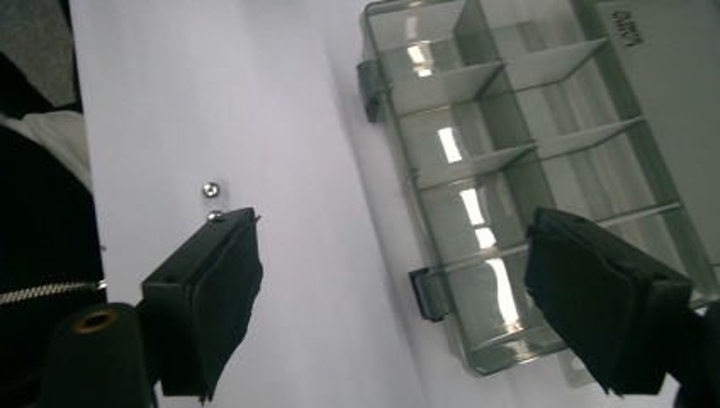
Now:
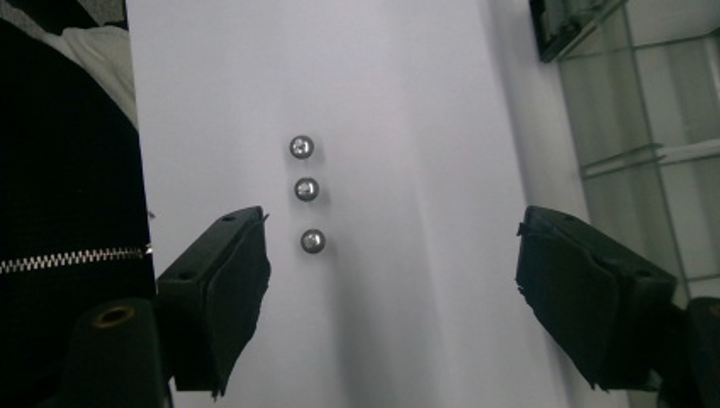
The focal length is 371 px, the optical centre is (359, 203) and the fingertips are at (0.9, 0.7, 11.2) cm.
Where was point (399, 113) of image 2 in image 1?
[280, 161]
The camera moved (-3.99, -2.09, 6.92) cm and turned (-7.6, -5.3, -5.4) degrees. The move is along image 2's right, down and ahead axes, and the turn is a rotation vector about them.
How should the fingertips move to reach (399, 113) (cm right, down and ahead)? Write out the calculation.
Same point in image 1: (280, 161)
Lens distortion: small
With the camera's turn undone = (280, 161) rotated by (7.6, 5.3, 5.4) degrees = (320, 105)
Disparity in x = 320 - 399 = -79 px
Pixels from centre = 320 - 359 = -39 px
Depth = (focal length · move right - pixels from centre · move ahead) / disparity = (371 · (-3.99) - (-39) · 6.92) / (-79) = (-1480.29 - (-269.88)) / (-79) = -1210.41 / (-79) = 15.3 cm
Right of the camera = (x - centre x) · depth / focal length = (399 - 359) · 15.3 / 371 = 1.6 cm
Down from the camera = (y - centre y) · depth / focal length = (113 - 203) · 15.3 / 371 = -3.7 cm
From the fingertips = (right, down, depth) - fingertips = (1.6, -3.7, 15.3) - (0.9, 0.7, 11.2) = (0.7, -4.4, 4.1) cm
Between the fingers? no
